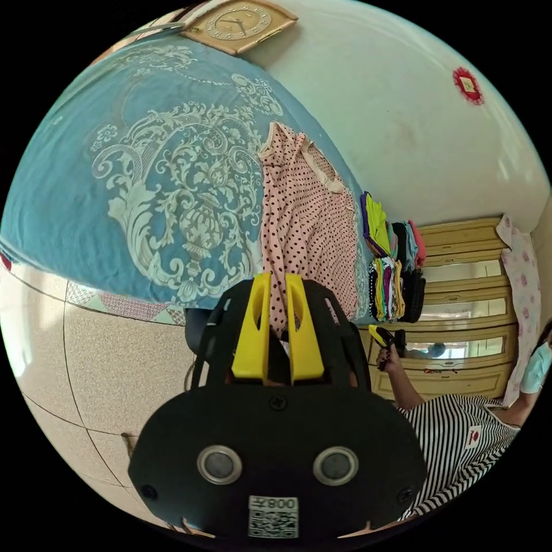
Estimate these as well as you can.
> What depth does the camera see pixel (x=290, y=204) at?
It's 40.5 cm away.
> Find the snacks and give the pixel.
I don't see the snacks anywhere in the frame.
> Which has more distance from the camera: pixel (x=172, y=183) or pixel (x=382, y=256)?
Pixel (x=382, y=256) is the farther one.
